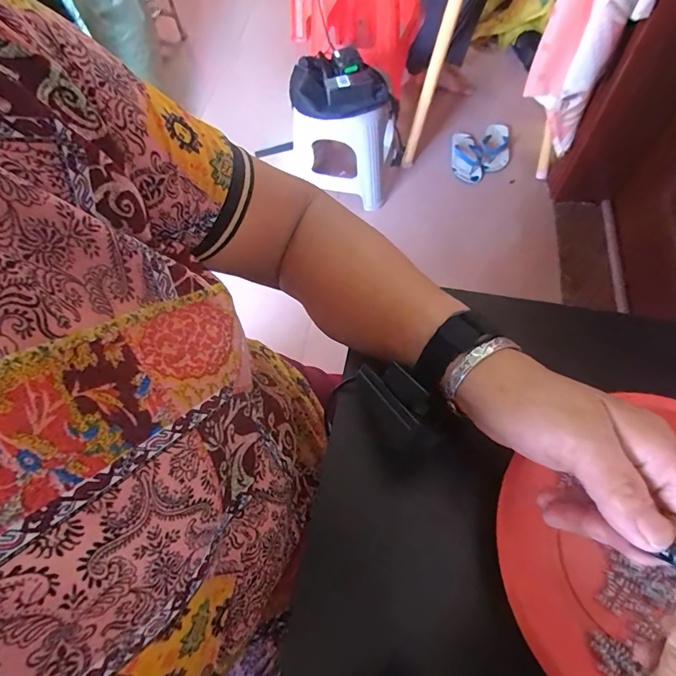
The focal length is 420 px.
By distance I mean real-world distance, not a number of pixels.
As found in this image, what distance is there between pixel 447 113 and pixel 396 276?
1.835 meters

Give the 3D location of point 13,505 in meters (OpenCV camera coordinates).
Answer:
(-0.127, 0.066, 0.164)

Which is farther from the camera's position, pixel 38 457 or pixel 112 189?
pixel 112 189

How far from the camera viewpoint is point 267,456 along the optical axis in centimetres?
31.0

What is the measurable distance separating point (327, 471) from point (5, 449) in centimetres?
22.3

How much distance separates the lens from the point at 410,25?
1.787m

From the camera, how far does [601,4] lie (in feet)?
3.090

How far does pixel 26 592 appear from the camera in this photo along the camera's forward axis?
6.04 inches

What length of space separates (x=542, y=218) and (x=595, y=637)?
1424 mm

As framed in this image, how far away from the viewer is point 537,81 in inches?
45.80

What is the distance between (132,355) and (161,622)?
12.8cm

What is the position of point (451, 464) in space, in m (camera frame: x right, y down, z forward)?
(0.084, 0.094, 0.310)

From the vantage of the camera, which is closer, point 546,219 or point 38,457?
point 38,457

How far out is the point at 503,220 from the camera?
1.452 m

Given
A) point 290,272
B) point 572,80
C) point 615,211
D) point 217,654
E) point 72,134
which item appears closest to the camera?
point 72,134

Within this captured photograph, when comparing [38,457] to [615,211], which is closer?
[38,457]

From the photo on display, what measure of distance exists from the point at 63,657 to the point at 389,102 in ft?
4.389

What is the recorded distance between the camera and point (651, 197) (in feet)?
4.164

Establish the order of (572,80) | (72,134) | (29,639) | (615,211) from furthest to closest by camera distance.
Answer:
(615,211) → (572,80) → (72,134) → (29,639)

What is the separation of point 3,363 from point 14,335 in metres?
0.013

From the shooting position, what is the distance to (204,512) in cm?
23.0

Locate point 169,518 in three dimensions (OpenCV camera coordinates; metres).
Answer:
(-0.085, 0.091, 0.210)

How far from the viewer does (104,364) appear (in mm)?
207
